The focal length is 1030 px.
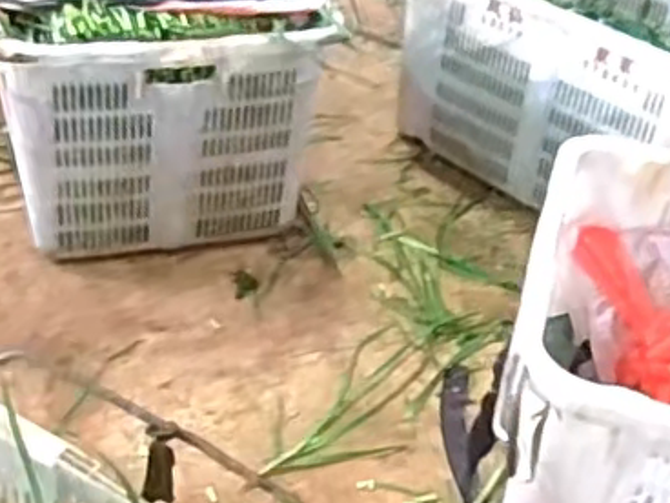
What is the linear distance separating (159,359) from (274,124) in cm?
36.1

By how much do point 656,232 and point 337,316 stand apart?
450 millimetres

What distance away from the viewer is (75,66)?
1244 mm

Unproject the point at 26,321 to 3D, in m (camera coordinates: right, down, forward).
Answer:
(-0.413, 0.093, 1.359)

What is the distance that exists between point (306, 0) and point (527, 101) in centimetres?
44.8

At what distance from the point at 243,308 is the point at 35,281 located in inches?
11.70

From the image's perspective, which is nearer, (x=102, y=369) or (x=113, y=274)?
(x=102, y=369)

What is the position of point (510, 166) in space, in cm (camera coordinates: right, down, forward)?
(29.3, -14.3, 173.0)

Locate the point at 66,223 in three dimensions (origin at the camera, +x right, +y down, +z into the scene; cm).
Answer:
(-37.4, -4.0, 141.0)

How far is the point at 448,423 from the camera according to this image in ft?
4.330

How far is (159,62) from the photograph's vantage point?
50.81 inches

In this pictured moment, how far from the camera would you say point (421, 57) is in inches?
69.81

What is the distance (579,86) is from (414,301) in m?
0.413

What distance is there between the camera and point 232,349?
1.361 metres

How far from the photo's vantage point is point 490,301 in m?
1.520

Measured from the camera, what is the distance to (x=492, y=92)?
1.677 meters

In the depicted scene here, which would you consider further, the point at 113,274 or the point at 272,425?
the point at 113,274

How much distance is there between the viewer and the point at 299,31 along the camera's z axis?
132.0 centimetres

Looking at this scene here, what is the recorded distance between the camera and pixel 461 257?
1587mm

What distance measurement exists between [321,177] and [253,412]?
1.781ft
